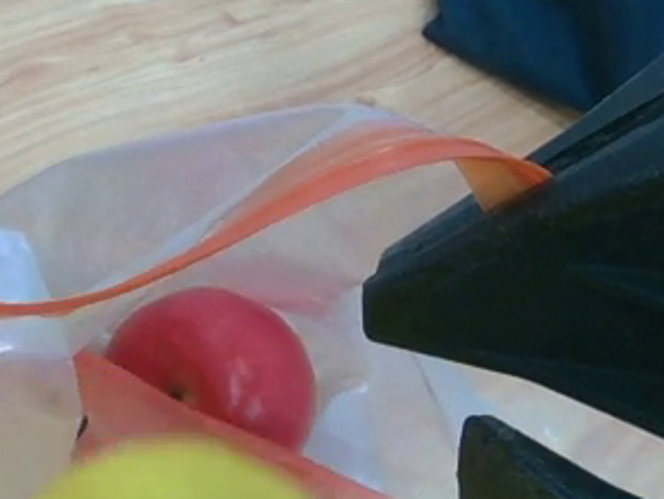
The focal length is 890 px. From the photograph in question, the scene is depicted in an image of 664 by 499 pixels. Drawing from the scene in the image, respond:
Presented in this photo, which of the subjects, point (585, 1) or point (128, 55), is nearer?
point (128, 55)

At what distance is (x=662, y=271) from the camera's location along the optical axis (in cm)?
12.3

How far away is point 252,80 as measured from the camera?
18.00 inches

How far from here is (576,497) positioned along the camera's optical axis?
107 millimetres

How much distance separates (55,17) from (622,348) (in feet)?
1.21

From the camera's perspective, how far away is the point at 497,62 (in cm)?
50.7

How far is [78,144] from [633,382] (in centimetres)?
31.8

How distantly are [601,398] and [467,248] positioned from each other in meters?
0.03

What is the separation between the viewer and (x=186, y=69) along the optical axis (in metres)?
0.45

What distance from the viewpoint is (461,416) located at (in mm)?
410

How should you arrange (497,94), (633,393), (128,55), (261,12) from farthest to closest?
(497,94) → (261,12) → (128,55) → (633,393)

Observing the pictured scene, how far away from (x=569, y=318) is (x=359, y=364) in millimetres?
272

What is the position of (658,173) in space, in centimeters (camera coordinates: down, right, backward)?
(-0.9, 3.8, -11.1)

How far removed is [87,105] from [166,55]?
53mm

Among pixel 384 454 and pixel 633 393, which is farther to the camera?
pixel 384 454

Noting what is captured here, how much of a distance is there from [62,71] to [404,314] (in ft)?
1.06

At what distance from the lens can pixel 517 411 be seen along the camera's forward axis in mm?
423

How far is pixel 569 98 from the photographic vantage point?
505 mm

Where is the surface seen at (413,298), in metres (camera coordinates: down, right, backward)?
(0.008, 0.012, -0.141)

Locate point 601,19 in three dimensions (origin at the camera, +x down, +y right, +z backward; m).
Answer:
(-0.119, 0.139, -0.494)

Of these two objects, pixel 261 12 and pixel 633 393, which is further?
pixel 261 12

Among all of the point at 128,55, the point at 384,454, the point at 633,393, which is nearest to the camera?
the point at 633,393

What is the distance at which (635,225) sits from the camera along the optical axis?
11.9 centimetres
